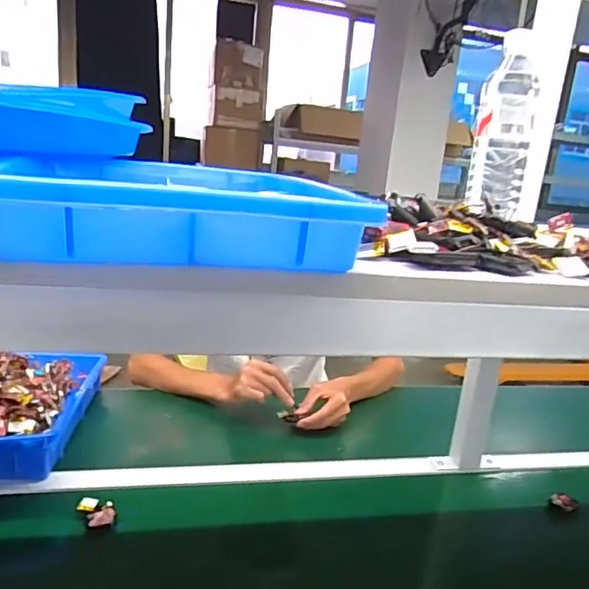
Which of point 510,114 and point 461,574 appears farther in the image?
point 461,574

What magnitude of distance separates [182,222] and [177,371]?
0.820 meters

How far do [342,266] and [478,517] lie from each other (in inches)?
28.14

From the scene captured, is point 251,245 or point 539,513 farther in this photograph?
point 539,513

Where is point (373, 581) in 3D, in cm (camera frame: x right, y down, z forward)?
(14.9, 54.0, 99.6)

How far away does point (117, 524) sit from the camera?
0.688m

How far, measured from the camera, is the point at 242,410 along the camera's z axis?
3.263 ft

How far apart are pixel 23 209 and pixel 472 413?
765mm

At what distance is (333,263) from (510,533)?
27.86 inches

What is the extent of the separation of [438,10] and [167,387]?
6.762 ft

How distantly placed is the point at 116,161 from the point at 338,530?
2.726 ft

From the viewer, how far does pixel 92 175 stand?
0.495m

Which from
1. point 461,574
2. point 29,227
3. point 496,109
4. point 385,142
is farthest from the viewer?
point 385,142

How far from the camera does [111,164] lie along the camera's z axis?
1.641 feet

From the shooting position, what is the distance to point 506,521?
83.3cm

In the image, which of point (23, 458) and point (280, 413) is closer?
point (23, 458)

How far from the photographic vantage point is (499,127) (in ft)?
2.049

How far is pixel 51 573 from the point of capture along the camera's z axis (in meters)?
0.658

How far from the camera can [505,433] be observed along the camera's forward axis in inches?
54.38

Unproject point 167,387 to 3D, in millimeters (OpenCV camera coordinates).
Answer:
(-249, 182, 1060)

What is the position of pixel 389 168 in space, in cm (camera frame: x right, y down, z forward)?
(46.1, -61.0, 263.2)

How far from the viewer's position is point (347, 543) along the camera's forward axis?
103.0 cm

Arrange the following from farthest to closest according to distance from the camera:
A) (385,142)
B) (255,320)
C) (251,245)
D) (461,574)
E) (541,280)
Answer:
(385,142), (461,574), (541,280), (255,320), (251,245)
